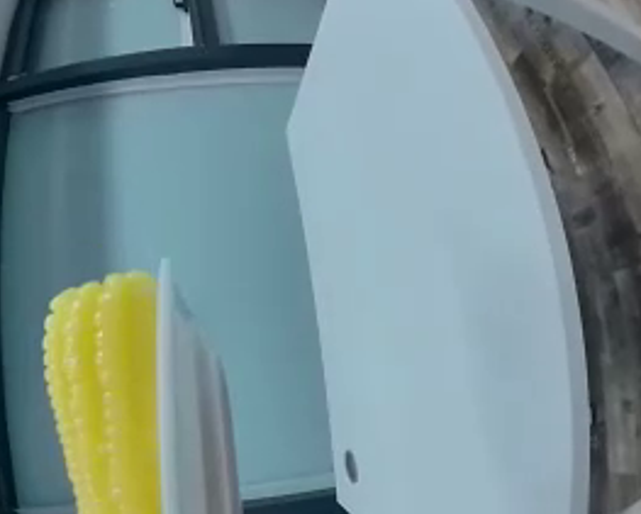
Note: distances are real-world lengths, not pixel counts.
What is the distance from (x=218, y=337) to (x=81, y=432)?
3.398ft

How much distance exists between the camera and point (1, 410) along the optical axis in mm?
770

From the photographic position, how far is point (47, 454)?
31.05 inches

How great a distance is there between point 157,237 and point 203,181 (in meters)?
0.258

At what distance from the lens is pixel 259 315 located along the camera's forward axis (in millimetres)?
1133

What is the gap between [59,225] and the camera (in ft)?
3.488

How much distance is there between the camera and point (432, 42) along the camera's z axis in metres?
0.368

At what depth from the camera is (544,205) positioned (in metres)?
0.274

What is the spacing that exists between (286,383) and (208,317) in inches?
12.53

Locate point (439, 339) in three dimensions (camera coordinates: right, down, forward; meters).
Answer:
(0.131, 0.084, 0.398)

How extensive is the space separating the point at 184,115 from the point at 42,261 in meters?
0.739

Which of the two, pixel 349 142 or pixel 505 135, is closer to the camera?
pixel 505 135

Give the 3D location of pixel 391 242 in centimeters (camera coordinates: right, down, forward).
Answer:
(9.1, -2.0, 49.5)

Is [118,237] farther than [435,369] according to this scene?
Yes

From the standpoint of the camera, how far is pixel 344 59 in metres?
0.564

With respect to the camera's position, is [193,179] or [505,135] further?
[193,179]

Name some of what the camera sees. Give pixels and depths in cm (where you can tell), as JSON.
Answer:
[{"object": "table", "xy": [439, 232], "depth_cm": 39.5}, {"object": "corn", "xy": [101, 403], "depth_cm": 8.5}, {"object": "plate", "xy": [191, 451]}]

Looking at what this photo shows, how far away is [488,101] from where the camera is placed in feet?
1.021
